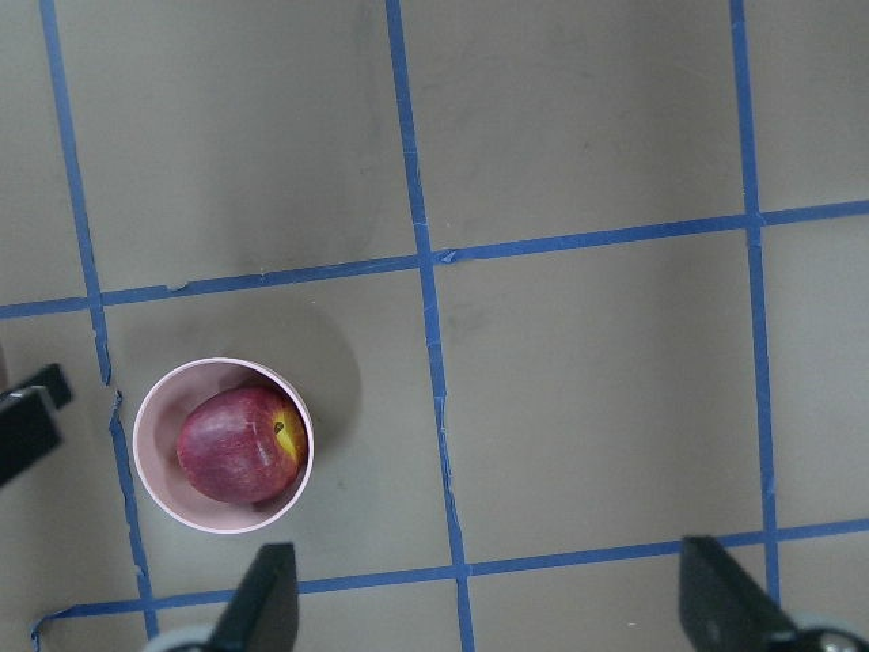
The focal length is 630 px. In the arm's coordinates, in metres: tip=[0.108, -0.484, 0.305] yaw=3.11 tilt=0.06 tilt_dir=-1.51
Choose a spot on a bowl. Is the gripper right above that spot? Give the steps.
Bowl: pixel (188, 386)
Where the gripper would land: (459, 387)
Offset right in the picture ≈ -0.192 m
Offset up in the picture ≈ 0.009 m
Picture right, in the arm's axes = (cos(yaw), sin(yaw)) = (cos(3.11), sin(3.11)) = (-1.000, 0.032)
Picture up, in the arm's axes = (-sin(yaw), cos(yaw)) = (-0.032, -1.000)
Move = offset right × picture right + offset up × picture up = -0.192 × (-1.000, 0.032) + 0.009 × (-0.032, -1.000) = (0.192, -0.015) m
Target = tip + move = (0.108, -0.484) + (0.192, -0.015) = (0.300, -0.499) m
Length of the move = √(0.192² + (-0.015)²) = 0.193 m
Lined up (within 0.02 m)? 0.193 ≥ 0.02, so no
